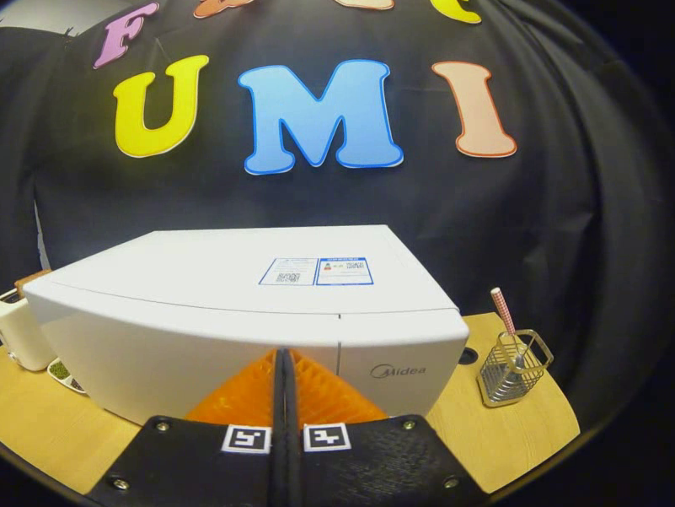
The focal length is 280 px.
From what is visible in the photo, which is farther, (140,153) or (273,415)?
(140,153)

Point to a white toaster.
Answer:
[13, 331]

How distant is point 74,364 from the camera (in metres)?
0.165

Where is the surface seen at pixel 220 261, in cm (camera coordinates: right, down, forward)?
(-10.9, 0.9, 24.3)

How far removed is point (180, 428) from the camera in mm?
60

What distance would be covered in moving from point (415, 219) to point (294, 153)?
30.7cm

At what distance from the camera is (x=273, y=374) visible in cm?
11.1

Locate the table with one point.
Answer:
[18,419]

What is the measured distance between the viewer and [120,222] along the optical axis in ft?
1.914

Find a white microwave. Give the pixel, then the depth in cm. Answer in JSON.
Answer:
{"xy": [212, 310], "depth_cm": 15.3}

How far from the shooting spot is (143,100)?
492mm

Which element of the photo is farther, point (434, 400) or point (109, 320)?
point (434, 400)

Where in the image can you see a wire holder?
(511, 369)

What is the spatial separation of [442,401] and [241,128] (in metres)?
0.700

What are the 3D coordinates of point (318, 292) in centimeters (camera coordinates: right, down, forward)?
(-1.2, 3.0, 18.2)

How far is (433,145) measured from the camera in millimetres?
536

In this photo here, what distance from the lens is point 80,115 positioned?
0.475 meters

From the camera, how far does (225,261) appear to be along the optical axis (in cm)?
24.3

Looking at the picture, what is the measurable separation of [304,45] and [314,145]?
0.310m

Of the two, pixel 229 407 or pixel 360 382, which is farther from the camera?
pixel 360 382

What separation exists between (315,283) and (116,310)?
0.143 m
